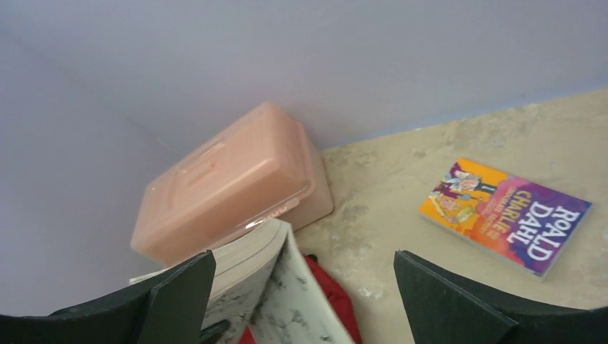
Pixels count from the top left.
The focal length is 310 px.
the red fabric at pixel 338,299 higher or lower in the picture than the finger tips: lower
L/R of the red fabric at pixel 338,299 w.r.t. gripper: right
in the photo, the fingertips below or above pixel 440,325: above
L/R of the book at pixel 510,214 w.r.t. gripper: right
